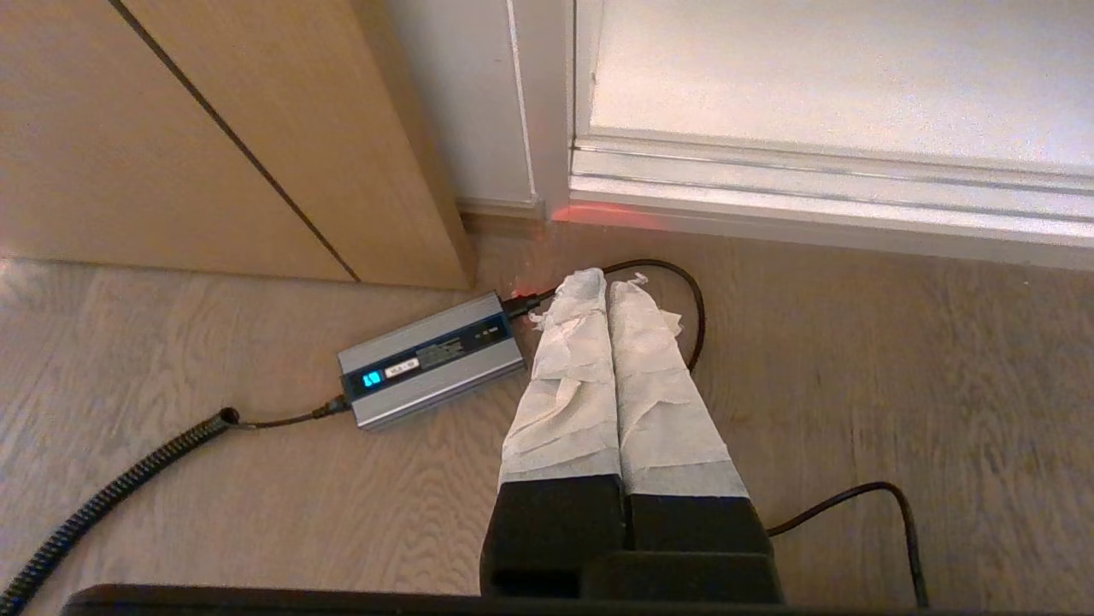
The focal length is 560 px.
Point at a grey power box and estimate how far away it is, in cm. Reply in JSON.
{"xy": [454, 349], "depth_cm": 71.1}
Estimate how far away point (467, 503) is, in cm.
69.5
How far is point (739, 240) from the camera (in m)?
0.811
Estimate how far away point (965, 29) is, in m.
0.825
